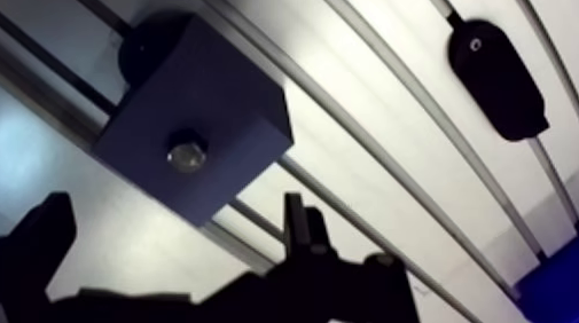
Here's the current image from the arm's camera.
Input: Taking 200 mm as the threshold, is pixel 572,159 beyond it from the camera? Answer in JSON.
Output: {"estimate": true}
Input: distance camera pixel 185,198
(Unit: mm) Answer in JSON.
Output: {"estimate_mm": 228}
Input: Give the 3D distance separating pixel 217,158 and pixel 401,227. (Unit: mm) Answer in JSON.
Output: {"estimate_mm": 187}
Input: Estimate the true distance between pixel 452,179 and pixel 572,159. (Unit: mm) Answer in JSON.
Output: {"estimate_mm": 123}
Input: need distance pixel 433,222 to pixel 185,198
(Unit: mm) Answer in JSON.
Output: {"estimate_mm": 213}
